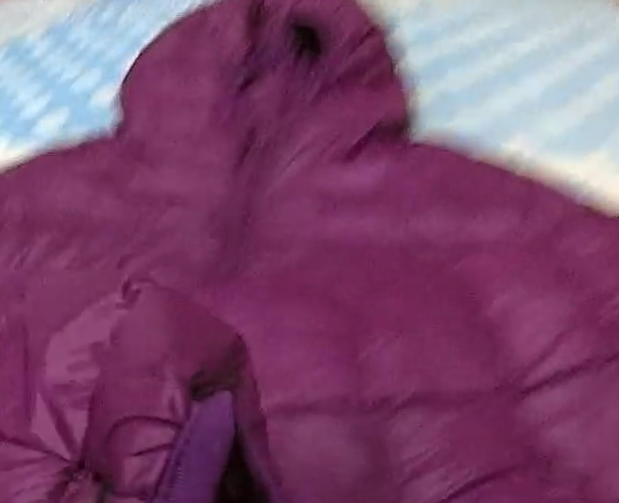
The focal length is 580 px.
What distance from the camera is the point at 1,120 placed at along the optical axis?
1.663 feet

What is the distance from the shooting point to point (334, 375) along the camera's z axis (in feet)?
0.775

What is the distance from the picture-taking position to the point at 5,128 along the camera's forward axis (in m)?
0.489

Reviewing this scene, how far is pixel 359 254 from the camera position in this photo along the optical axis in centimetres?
29.8

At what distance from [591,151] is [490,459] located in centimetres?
32.1

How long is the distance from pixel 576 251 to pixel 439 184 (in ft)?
0.315

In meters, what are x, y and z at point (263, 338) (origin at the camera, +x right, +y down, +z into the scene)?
(-0.020, 0.038, 0.251)

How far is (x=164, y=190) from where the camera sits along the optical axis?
0.344 metres

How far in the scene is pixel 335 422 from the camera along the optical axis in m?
0.217

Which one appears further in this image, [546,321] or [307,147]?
[307,147]

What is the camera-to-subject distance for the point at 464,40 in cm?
62.4

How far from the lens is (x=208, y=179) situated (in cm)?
35.4

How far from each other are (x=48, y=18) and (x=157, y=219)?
0.703 meters

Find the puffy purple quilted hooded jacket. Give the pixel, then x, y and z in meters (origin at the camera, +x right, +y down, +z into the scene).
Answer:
(351, 316), at (0.019, 0.029, 0.264)

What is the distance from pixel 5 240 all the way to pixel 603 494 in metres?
0.323

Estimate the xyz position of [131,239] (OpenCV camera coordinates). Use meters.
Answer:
(-0.097, -0.008, 0.311)

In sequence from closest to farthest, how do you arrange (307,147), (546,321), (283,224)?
(546,321) < (283,224) < (307,147)

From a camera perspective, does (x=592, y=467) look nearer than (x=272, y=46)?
Yes
